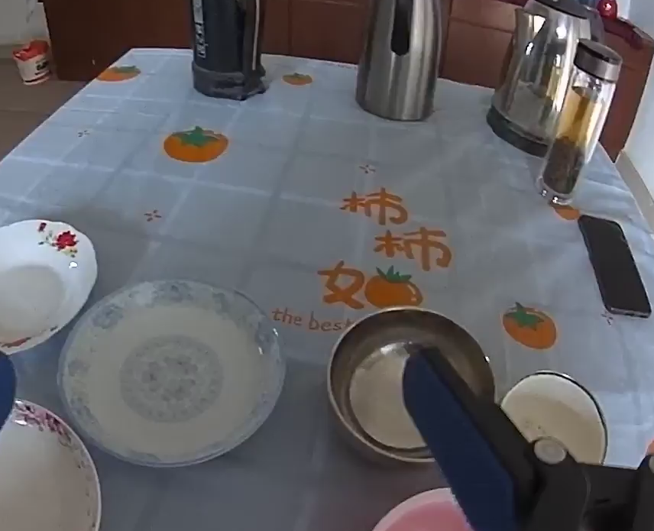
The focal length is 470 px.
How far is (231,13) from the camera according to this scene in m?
0.61

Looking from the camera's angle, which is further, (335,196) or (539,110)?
(539,110)

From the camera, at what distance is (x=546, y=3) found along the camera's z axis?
565 mm

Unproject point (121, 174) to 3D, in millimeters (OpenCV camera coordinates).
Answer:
(-259, -115, 545)

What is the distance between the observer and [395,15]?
578 mm

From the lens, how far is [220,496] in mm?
298

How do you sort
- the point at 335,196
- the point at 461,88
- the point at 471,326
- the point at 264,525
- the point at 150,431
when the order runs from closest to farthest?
1. the point at 264,525
2. the point at 150,431
3. the point at 471,326
4. the point at 335,196
5. the point at 461,88

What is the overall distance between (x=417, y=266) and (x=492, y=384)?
0.600 ft

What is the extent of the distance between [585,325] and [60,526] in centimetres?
50.9

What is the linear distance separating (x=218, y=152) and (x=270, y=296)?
0.26 meters

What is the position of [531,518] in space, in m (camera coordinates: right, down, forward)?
(0.038, 0.043, 0.068)

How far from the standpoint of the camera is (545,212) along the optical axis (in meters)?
0.58

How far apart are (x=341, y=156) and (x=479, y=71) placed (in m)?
1.96

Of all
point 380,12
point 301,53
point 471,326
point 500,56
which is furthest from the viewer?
point 301,53

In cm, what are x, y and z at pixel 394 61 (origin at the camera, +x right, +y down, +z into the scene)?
(11.3, -29.5, 64.7)

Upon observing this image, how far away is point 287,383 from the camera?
37.2 centimetres

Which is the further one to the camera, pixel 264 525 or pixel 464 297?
pixel 464 297

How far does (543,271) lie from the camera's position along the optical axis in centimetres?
49.8

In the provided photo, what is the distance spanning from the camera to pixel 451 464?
9.8 centimetres

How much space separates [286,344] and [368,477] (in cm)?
13.7

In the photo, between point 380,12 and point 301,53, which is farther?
point 301,53

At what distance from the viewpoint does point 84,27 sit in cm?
228.0

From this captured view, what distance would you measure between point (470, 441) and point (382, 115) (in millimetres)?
675
